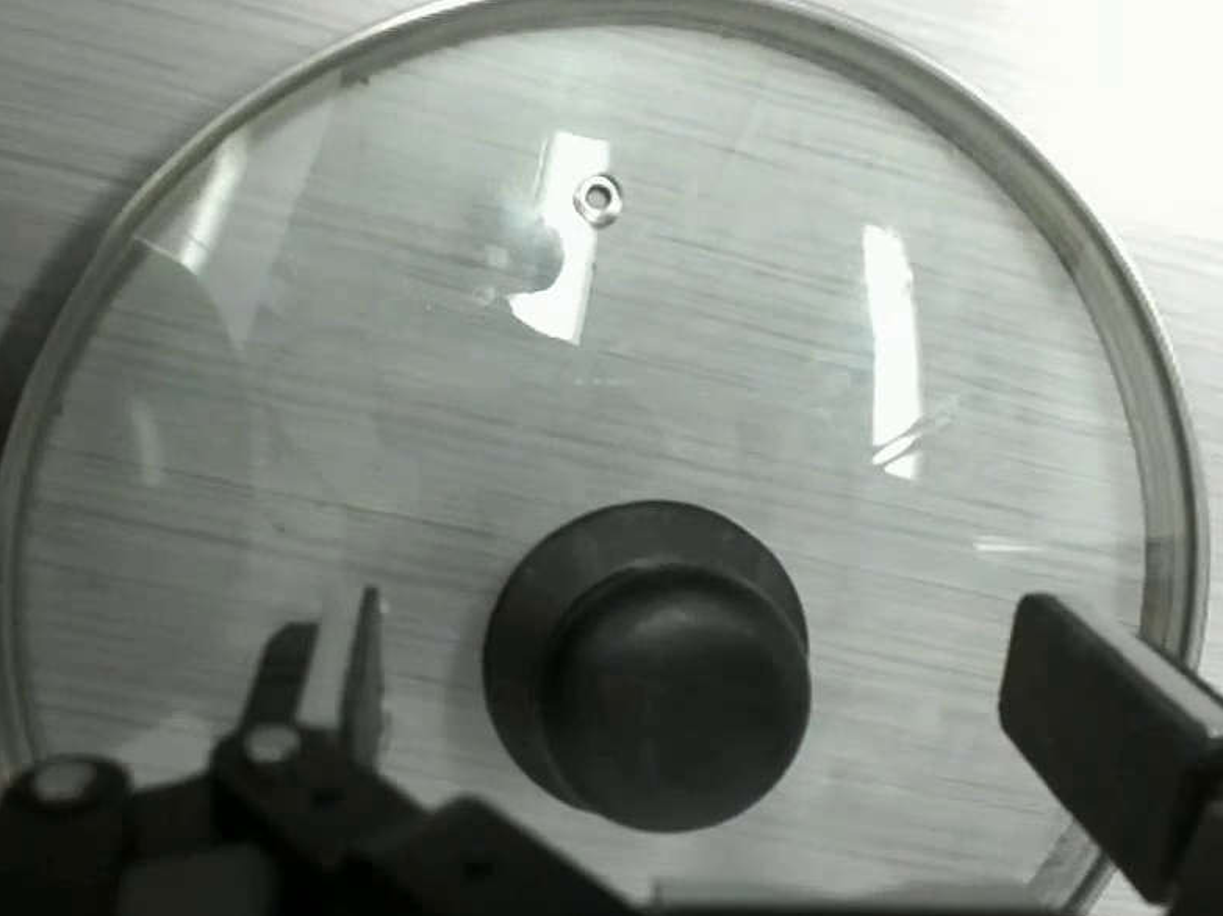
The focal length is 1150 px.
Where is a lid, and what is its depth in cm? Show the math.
Pixel: (607, 333)
Opposite edges: (62, 312), (1203, 550)
Apparent span = √((1203 − 62)² + (550 − 312)²) = 1166 px
Actual span ≈ 24.4 cm
Distance from the camera = focal length × actual span ÷ apparent span = 1150 × 24.4 ÷ 1166 = 24.1 cm
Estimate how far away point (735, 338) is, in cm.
23.3
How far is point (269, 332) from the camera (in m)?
0.23
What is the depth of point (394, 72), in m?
0.22
